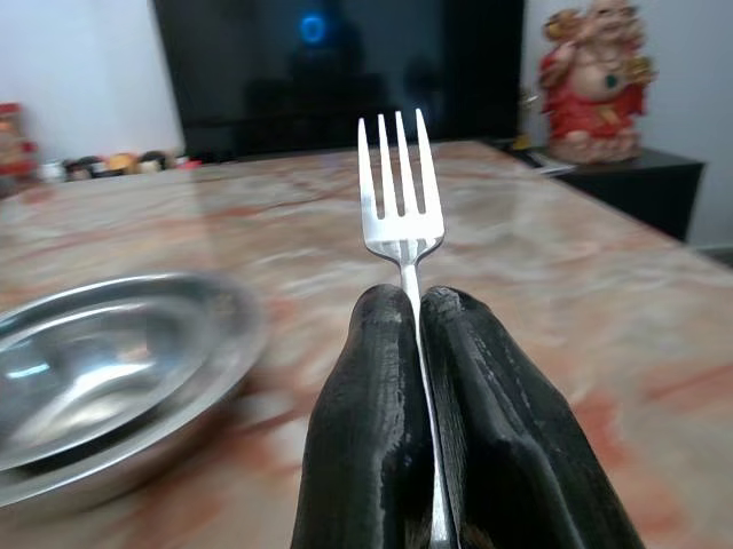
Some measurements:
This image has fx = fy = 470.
Input: Let me know the depth of the spot at pixel (393, 360).
Output: 7 cm.
Input: distance from camera to the fork near (403, 235)?
Output: 13 cm.
Input: whats closer to the camera the spot at pixel (243, 468) or the spot at pixel (100, 450)
Output: The spot at pixel (100, 450).
Input: depth of the bowl near (109, 373)
Output: 23 cm.
Input: Which is the more distant of the spot at pixel (623, 31) and the spot at pixel (230, 333)?
Output: The spot at pixel (623, 31).
